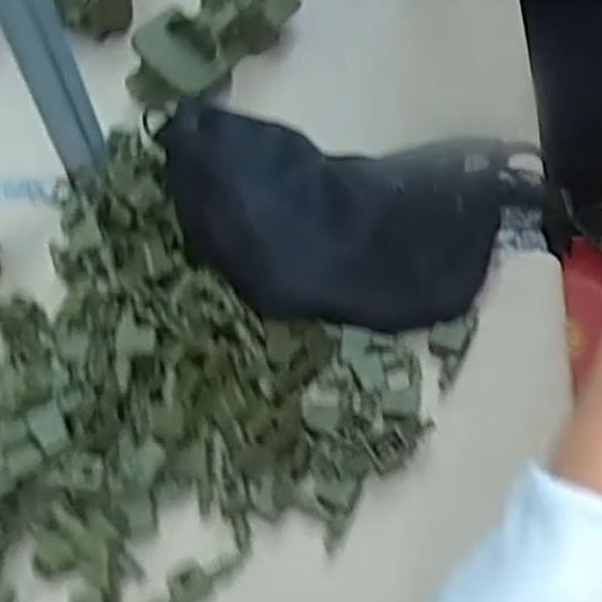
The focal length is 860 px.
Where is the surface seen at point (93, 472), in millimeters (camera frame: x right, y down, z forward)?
(-126, 104, 539)

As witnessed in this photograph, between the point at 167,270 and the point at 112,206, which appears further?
the point at 112,206

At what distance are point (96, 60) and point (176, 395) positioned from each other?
0.41 meters

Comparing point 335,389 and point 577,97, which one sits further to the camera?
point 577,97

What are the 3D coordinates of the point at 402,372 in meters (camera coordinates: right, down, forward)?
(0.070, 0.048, 0.603)

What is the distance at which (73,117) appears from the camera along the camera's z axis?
0.64 meters

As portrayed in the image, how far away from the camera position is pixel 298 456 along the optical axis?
56.2 centimetres

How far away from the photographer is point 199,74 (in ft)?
2.43

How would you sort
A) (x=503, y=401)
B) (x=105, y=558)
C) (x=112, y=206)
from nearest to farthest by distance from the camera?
1. (x=105, y=558)
2. (x=503, y=401)
3. (x=112, y=206)

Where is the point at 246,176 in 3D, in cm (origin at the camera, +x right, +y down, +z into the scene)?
(-3.8, -8.6, 59.1)

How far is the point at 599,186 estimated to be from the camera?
120.9 cm

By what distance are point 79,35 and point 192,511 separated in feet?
1.66

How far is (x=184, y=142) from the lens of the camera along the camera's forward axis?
0.61 meters

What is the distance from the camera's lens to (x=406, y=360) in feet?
1.99

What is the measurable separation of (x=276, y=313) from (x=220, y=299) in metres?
0.05

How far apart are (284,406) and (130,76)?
0.35 meters

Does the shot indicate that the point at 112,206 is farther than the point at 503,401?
Yes

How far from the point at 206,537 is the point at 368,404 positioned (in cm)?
13.4

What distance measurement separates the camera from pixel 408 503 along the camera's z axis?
1.808 ft

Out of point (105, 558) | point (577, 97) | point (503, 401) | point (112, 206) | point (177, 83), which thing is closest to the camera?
point (105, 558)

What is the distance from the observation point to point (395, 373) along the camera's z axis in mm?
603

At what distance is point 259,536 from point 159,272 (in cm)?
18.8

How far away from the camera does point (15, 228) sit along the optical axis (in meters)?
0.72
